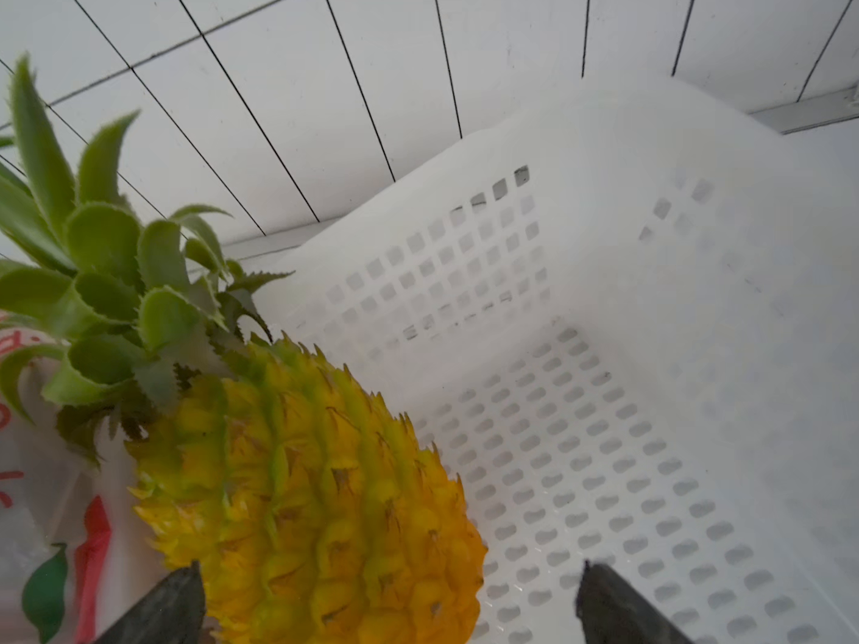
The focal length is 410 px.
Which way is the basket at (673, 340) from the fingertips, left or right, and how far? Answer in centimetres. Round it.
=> 13 centimeters to the right
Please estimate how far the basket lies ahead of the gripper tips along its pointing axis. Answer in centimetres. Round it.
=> 11 centimeters
